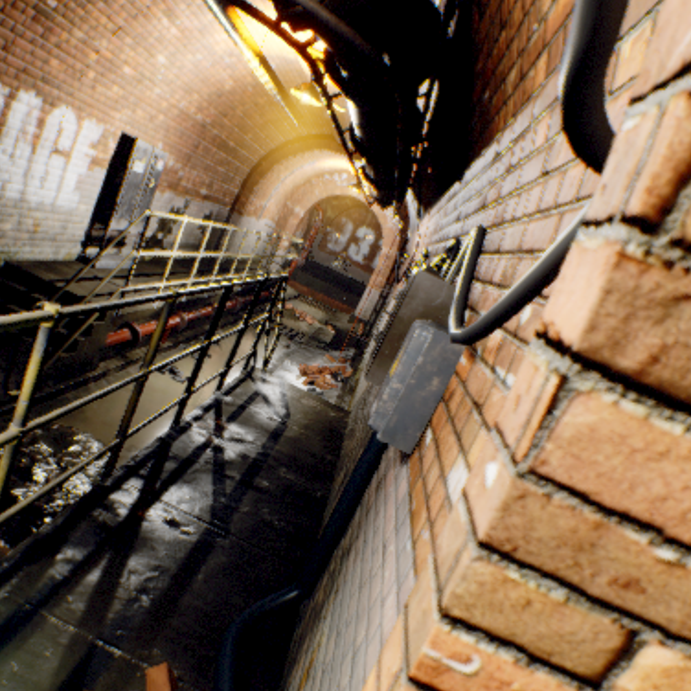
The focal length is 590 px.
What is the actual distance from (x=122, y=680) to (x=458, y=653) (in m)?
2.18

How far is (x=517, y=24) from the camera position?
2231 mm

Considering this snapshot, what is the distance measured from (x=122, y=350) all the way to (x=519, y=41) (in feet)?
23.7

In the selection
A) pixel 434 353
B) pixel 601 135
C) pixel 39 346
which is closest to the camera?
pixel 601 135

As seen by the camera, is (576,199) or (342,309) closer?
(576,199)

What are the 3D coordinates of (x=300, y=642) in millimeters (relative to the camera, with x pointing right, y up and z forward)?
(-204, -1348, 2501)

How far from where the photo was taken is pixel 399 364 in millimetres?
1928

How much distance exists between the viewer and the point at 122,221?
8.88 m

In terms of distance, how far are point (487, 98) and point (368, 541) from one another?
203 centimetres

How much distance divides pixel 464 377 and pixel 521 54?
1162mm

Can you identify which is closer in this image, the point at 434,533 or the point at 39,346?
the point at 434,533

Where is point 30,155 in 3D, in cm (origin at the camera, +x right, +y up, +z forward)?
(-360, 212, 667)

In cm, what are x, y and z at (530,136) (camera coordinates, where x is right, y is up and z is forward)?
(53, 59, 188)

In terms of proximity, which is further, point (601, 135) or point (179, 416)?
point (179, 416)

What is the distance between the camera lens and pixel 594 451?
0.46 meters

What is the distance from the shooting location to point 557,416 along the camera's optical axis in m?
0.46

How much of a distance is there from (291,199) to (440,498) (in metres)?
20.6

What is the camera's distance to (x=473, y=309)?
6.57 ft

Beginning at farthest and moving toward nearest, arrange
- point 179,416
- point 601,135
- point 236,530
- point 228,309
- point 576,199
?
point 228,309, point 179,416, point 236,530, point 576,199, point 601,135

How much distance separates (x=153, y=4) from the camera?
6730 millimetres

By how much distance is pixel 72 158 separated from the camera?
295 inches

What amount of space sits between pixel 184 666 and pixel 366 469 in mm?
1168

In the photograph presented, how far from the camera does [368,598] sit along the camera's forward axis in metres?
1.64
